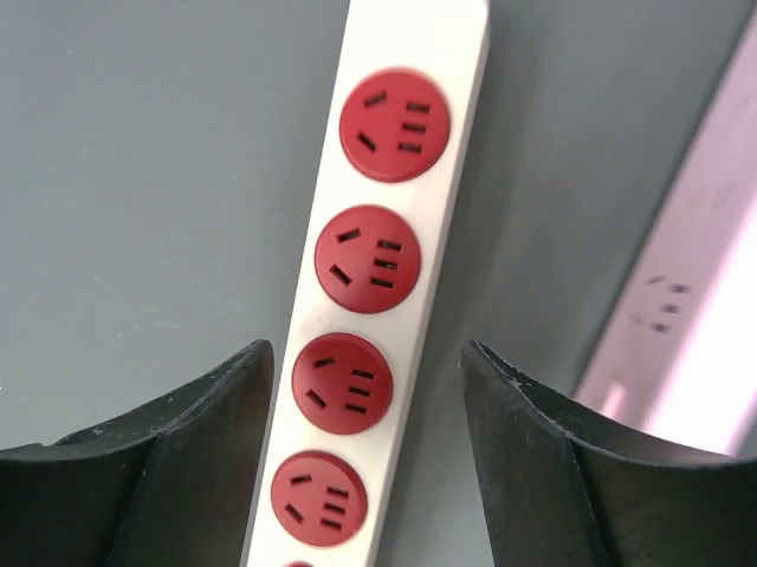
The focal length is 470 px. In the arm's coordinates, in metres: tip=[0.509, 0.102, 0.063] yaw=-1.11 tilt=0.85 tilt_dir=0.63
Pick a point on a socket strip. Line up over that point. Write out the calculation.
Socket strip: at (432, 38)
Where the gripper would land: (372, 345)
Offset right in the picture ≈ 0.019 m
Offset up in the picture ≈ 0.101 m
Picture right, in the arm's axes = (cos(yaw), sin(yaw)) = (cos(-1.11), sin(-1.11)) = (0.445, -0.896)
Picture up, in the arm's axes = (-sin(yaw), cos(yaw)) = (0.896, 0.445)
Move = offset right × picture right + offset up × picture up = 0.019 × (0.445, -0.896) + 0.101 × (0.896, 0.445) = (0.099, 0.028) m
Target = tip + move = (0.509, 0.102) + (0.099, 0.028) = (0.608, 0.130) m
Length of the move = √(0.099² + 0.028²) = 0.103 m
Lined up before moving (within 0.02 m)? 0.103 ≥ 0.02, so no
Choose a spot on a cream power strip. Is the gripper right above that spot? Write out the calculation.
Cream power strip: at (414, 56)
Where the gripper would land: (372, 345)
Offset right in the picture ≈ 0.013 m
Offset up in the picture ≈ 0.096 m
Picture right, in the arm's axes = (cos(yaw), sin(yaw)) = (cos(-1.11), sin(-1.11)) = (0.445, -0.896)
Picture up, in the arm's axes = (-sin(yaw), cos(yaw)) = (0.896, 0.445)
Move = offset right × picture right + offset up × picture up = 0.013 × (0.445, -0.896) + 0.096 × (0.896, 0.445) = (0.092, 0.031) m
Target = tip + move = (0.509, 0.102) + (0.092, 0.031) = (0.601, 0.133) m
Length of the move = √(0.092² + 0.031²) = 0.097 m
Lined up (within 0.02 m)? 0.097 ≥ 0.02, so no
